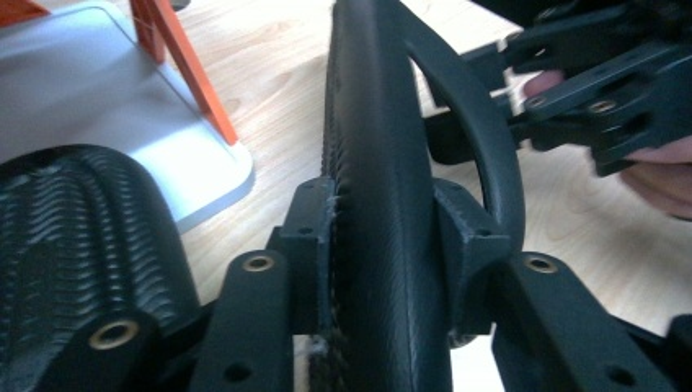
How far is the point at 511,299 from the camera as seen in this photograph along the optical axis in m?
0.065

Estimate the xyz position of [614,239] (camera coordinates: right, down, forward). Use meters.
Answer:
(0.168, 0.027, 0.220)

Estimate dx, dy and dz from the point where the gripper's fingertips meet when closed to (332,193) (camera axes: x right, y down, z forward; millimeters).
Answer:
(-13, -8, -17)

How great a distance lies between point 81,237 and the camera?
0.151 metres

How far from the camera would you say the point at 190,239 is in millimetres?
204

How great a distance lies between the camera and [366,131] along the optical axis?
0.098m

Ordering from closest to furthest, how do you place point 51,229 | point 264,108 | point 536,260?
point 536,260 → point 51,229 → point 264,108

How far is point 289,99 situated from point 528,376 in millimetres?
251

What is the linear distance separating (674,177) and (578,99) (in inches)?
3.03

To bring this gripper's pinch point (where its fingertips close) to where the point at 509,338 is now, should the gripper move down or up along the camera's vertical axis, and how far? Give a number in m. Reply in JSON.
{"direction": "down", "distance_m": 0.019}

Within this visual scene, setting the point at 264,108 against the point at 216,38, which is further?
the point at 216,38

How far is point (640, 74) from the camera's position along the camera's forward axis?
119 millimetres

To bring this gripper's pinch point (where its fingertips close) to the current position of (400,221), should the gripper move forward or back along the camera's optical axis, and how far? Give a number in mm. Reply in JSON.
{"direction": "back", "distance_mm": 30}

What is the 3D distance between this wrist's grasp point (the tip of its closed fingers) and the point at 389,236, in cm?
3.1

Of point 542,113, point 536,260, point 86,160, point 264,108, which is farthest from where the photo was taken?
point 264,108

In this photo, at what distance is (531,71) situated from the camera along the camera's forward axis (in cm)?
18.1

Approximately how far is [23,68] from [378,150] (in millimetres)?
316

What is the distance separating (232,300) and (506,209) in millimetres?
76

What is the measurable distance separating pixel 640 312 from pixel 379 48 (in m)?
0.204

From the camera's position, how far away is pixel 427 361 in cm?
7.0

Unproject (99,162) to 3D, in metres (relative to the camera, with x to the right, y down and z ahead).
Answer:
(-0.129, -0.018, 0.185)

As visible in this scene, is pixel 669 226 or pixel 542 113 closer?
pixel 542 113

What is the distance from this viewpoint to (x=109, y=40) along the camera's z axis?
29.1 cm

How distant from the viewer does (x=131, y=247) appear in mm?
150

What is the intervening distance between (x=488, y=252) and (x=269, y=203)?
16.6 cm

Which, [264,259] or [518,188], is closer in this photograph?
[264,259]

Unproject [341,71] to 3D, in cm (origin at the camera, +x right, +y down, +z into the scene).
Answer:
(-0.2, -4.5, 12.8)
